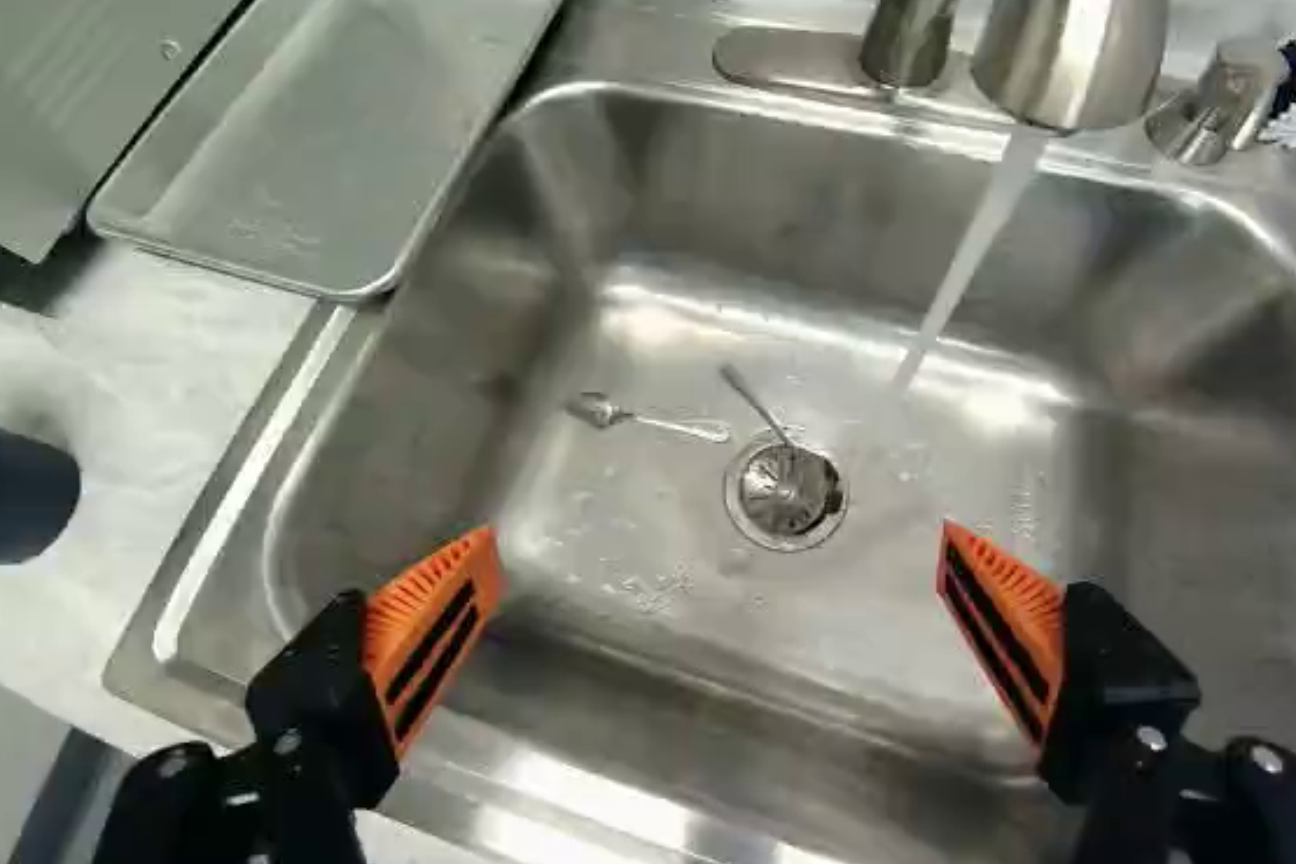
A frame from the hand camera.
Which sits closer to the camera, the drain or the faucet near (x=1075, y=31), in this frame? Format: JSON -> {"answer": "faucet"}
What's the camera's distance to the spoon near (x=591, y=409)? Report lengths in centimeters. Format: JSON -> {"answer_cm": 53.3}
would the drain be more than 27 cm across
Format: JSON -> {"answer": false}
Work out how far the tray is from the camera's viewpoint. Report lengths in centimeters. Format: JSON -> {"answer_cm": 38.3}
